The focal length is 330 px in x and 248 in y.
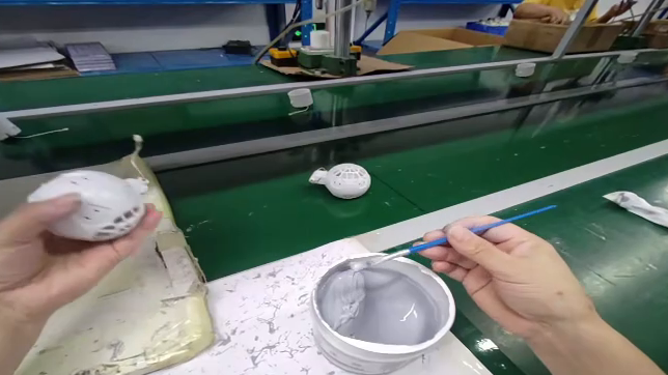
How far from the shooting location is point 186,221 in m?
0.42

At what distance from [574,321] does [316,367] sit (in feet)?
0.64

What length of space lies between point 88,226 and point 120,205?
26 mm

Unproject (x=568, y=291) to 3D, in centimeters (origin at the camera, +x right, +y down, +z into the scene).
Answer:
(13.8, 8.1, 17.9)

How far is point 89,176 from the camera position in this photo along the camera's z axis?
0.22 metres

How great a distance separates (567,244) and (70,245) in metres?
0.51

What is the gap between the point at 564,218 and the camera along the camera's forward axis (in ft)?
1.46

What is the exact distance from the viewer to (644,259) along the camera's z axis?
0.38 m

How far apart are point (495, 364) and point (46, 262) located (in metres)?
0.36

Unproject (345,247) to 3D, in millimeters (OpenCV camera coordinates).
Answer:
(14, 92, 367)

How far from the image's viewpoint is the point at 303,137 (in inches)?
24.28

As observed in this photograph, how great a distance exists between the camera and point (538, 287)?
0.18 meters

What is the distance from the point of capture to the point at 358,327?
211mm

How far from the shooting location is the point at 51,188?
210mm

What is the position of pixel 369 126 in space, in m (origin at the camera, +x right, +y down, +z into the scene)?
(0.070, -0.152, 0.666)

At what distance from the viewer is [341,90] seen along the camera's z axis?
3.576 ft
